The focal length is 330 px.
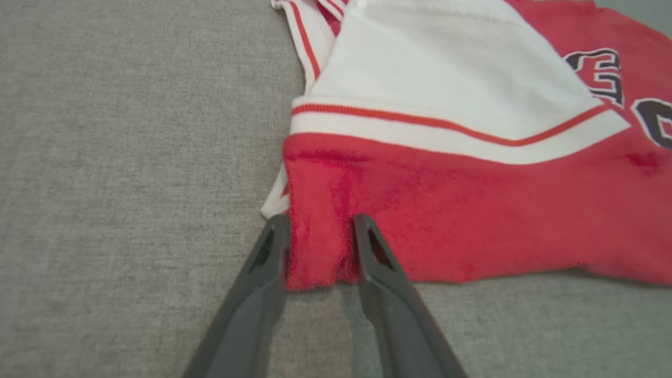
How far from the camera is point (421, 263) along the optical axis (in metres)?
0.102

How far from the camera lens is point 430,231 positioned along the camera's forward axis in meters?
0.107

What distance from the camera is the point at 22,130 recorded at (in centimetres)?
10.6

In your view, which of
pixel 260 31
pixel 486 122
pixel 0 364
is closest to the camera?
pixel 0 364

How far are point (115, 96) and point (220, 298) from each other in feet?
0.300

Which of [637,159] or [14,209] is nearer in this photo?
[14,209]

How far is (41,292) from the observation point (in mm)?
81

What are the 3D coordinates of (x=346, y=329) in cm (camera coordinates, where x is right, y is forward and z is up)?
(0.3, 9.1, -3.9)

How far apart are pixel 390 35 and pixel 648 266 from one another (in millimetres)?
139

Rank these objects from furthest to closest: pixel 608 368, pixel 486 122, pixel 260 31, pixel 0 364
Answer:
pixel 260 31, pixel 486 122, pixel 608 368, pixel 0 364

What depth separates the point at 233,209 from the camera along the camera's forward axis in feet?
0.342

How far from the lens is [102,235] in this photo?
0.092 m

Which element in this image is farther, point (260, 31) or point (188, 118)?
point (260, 31)

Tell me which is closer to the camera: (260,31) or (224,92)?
(224,92)

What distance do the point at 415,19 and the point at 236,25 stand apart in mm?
91

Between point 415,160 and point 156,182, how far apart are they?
0.084 metres

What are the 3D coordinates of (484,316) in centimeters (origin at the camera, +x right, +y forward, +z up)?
(4.5, 10.2, -3.9)

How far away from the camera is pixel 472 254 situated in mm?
105

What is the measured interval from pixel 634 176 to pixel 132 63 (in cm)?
21.9

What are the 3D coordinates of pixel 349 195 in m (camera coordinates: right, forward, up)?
(0.004, 0.104, -0.002)

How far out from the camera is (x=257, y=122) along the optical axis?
5.02 inches

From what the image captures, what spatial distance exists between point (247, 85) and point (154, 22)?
0.215 ft

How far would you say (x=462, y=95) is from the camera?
141mm
